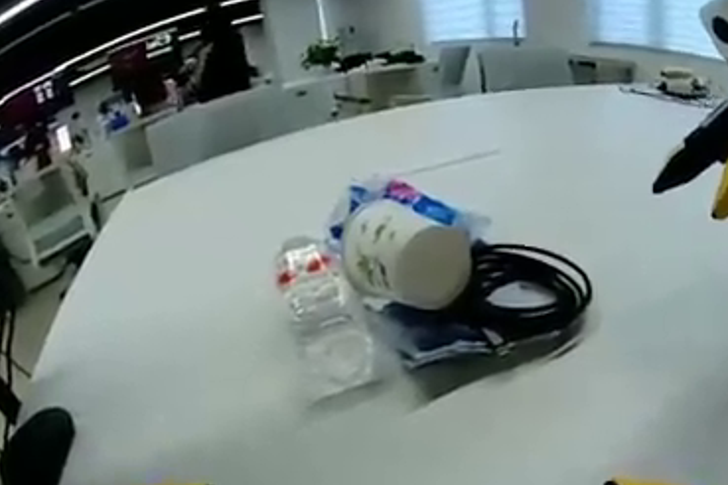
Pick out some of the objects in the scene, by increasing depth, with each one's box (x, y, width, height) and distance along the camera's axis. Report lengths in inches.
1. white paper cup: [343, 201, 129, 109]; 9.8 in
2. clear plastic bottle: [276, 237, 103, 161]; 10.4 in
3. coiled black cable: [444, 242, 148, 109]; 12.2 in
4. blue plastic snack bag: [328, 177, 159, 75]; 15.7 in
5. gray mesh chair: [477, 45, 97, 48]; 58.3 in
6. green potted plant: [302, 39, 39, 30]; 126.6 in

